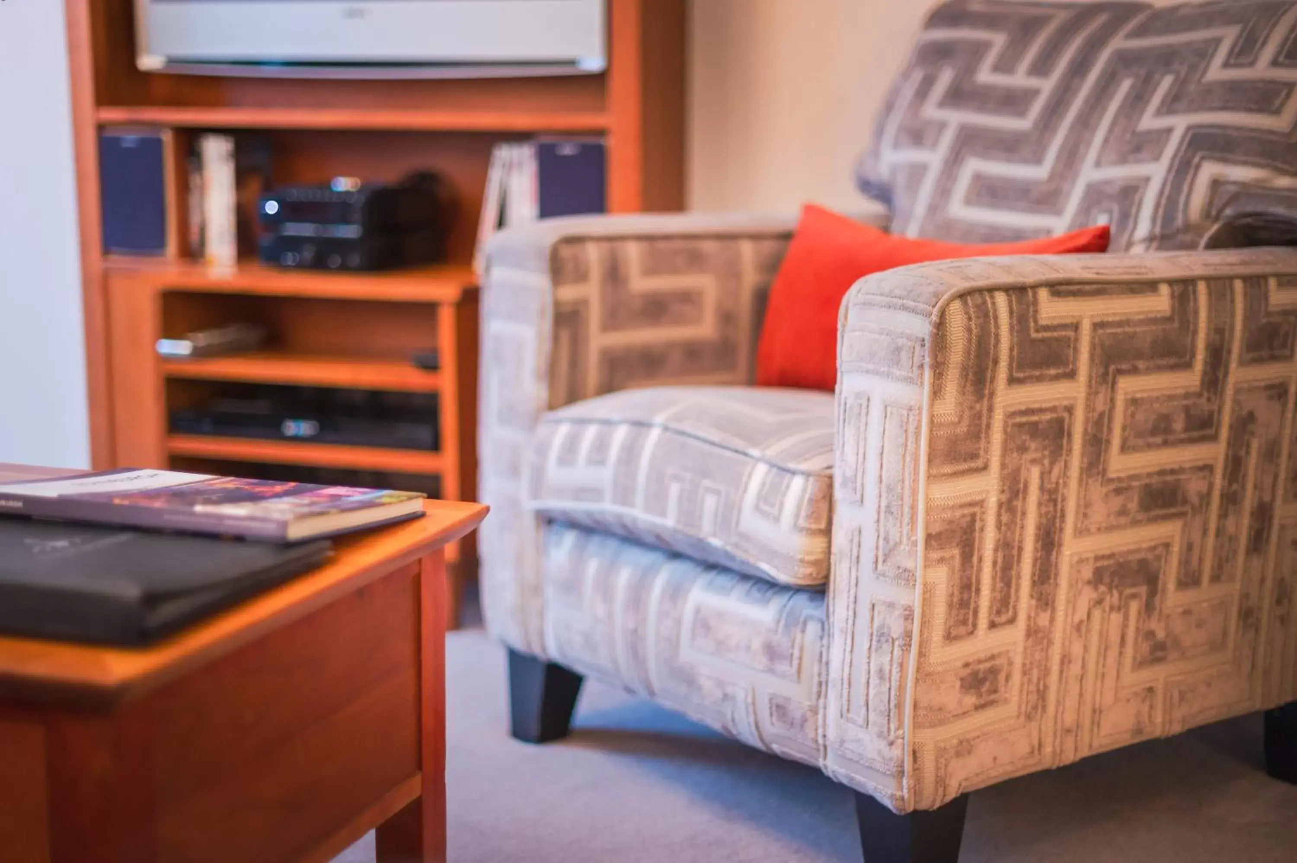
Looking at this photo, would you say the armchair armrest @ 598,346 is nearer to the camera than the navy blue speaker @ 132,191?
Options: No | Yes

Yes

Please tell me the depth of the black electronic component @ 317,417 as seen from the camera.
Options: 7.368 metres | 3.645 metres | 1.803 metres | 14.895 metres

3.645 metres

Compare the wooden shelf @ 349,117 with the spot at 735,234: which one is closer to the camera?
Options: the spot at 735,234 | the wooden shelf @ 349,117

the spot at 735,234

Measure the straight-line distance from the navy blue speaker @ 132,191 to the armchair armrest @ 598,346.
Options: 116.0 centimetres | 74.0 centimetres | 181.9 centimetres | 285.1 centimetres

116.0 centimetres

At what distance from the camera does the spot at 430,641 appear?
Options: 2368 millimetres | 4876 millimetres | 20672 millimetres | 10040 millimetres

2368 millimetres

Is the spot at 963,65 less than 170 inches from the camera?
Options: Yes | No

Yes

